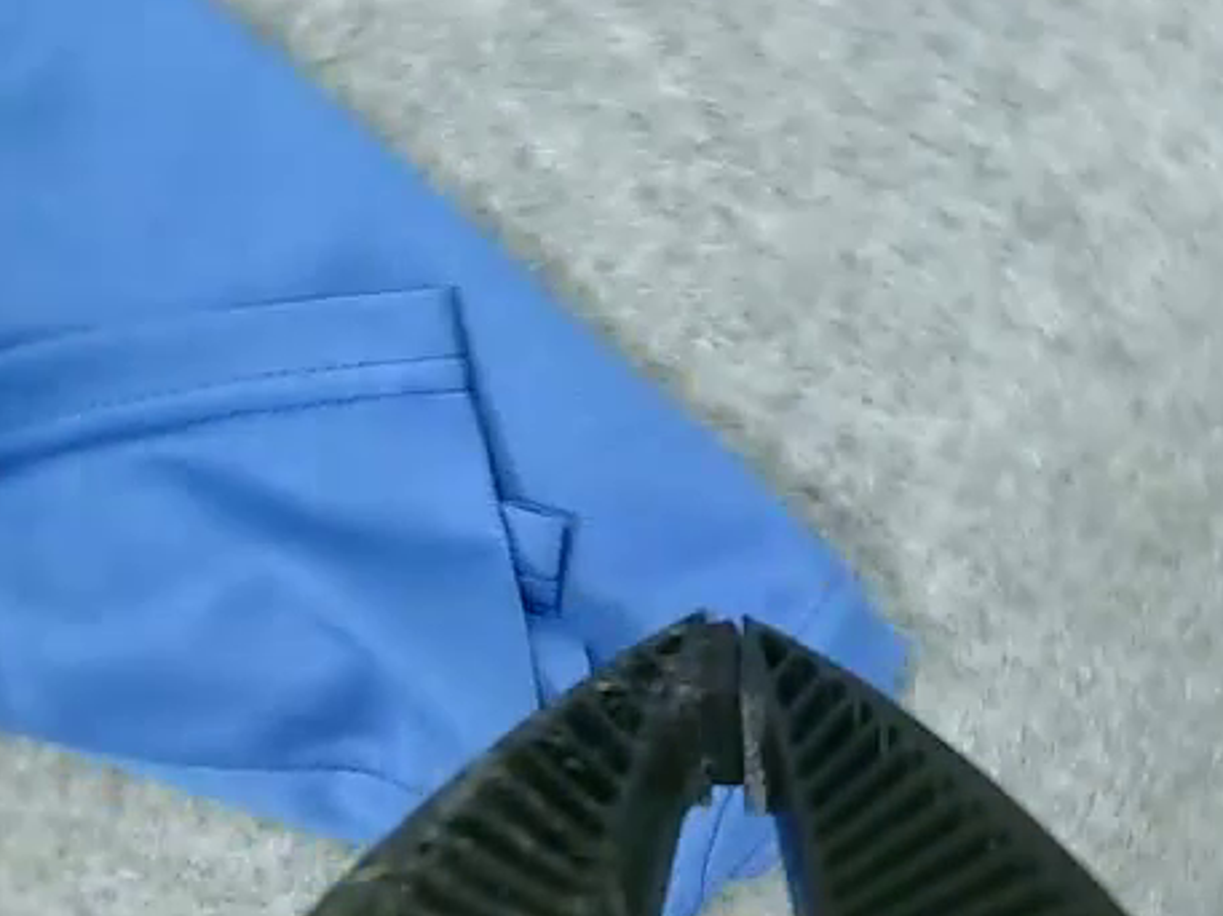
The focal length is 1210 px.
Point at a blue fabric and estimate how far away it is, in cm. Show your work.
Position in the image: (301, 499)
Opposite edges: (28, 732), (469, 225)
Apparent span = √((469 − 28)² + (732 − 225)²) = 672 px
Actual span ≈ 12.6 cm
Distance = focal length × actual span / apparent span = 1210 × 12.6 / 672 = 22.7 cm
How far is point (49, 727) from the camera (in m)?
0.230
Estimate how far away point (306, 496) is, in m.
0.233
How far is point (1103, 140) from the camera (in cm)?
25.5
